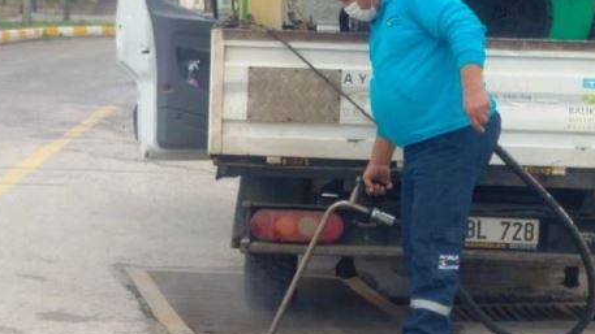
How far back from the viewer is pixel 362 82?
276 inches

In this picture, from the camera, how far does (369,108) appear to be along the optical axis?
22.9 ft

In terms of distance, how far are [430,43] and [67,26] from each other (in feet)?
139

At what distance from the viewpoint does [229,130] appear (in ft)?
23.2

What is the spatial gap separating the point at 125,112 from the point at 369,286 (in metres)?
10.5

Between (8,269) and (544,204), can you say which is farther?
(8,269)

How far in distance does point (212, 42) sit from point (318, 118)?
58 cm

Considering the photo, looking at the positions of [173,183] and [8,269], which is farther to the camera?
[173,183]

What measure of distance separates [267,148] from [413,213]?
84 centimetres

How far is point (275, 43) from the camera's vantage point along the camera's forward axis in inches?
275

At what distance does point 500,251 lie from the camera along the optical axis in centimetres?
722

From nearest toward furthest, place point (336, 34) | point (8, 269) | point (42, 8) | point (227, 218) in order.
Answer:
point (336, 34), point (8, 269), point (227, 218), point (42, 8)

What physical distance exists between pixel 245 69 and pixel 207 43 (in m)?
1.66

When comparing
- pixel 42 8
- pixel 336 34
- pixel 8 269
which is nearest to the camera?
pixel 336 34

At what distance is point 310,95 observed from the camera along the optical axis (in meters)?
7.02

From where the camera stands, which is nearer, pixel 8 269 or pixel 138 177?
pixel 8 269

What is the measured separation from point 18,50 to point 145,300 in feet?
93.0

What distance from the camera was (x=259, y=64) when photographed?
702cm

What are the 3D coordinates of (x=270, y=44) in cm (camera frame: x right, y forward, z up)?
(-12, 699, 54)

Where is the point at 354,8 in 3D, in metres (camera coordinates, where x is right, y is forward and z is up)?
(0.24, 6.68, 0.67)

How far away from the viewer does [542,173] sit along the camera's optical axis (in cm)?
703

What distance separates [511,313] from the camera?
8.52 metres

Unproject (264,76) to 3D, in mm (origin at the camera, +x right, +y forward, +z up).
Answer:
(-144, 7017, 404)
